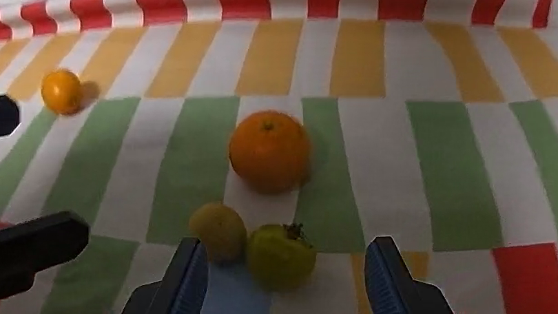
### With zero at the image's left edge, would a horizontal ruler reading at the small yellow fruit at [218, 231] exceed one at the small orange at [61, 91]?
yes

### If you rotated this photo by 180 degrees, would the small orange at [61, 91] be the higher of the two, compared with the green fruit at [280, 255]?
no

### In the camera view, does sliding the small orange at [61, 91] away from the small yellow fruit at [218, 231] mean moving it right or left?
left

